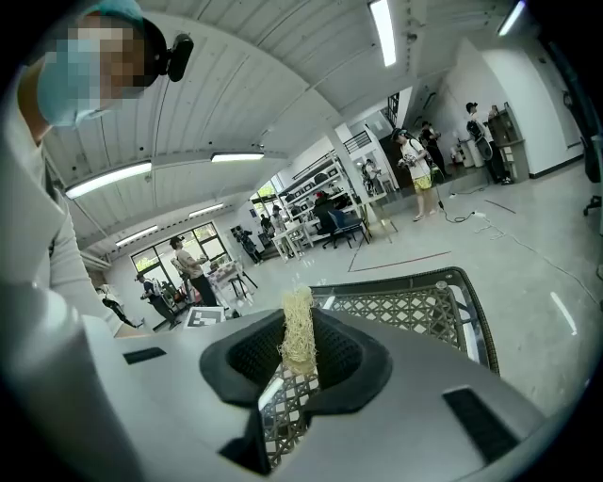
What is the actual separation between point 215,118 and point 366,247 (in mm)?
3148

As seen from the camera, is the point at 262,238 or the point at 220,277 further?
the point at 262,238

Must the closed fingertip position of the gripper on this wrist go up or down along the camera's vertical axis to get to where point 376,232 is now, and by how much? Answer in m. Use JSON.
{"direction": "up", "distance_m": 0.192}

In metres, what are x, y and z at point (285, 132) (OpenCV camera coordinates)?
(-0.325, -2.452, 2.816)

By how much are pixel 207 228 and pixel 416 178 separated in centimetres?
639.3

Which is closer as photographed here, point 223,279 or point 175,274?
point 223,279

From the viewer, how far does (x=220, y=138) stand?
2.065 meters

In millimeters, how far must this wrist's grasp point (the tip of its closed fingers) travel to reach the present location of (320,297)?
499

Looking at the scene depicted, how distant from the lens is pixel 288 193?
414.1 cm

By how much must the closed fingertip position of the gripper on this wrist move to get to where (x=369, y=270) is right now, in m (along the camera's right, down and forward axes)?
(0.873, 0.336, 1.518)

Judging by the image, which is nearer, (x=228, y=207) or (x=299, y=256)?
(x=299, y=256)

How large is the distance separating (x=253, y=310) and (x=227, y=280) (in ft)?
2.689

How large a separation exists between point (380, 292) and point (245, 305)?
8.343 ft

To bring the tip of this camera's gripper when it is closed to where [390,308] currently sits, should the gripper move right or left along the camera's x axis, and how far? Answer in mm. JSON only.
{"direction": "right", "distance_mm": 259}

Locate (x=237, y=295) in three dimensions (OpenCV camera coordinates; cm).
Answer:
(-141.1, 129.5, 301.4)

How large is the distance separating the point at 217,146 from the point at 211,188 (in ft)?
5.764

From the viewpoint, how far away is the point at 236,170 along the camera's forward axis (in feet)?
11.311

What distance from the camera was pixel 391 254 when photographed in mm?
1681

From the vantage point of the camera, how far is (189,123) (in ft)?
4.514

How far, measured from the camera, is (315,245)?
395.3 centimetres

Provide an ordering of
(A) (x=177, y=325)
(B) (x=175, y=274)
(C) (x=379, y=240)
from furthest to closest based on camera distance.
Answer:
(B) (x=175, y=274) > (A) (x=177, y=325) > (C) (x=379, y=240)

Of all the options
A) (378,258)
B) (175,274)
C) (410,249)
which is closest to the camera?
(410,249)

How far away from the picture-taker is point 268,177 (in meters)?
4.555

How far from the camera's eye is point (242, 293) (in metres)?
3.029

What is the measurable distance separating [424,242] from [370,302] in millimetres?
1765

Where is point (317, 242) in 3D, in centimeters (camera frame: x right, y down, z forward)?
(52.3, 10.0, 415.8)

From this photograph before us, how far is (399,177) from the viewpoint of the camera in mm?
4263
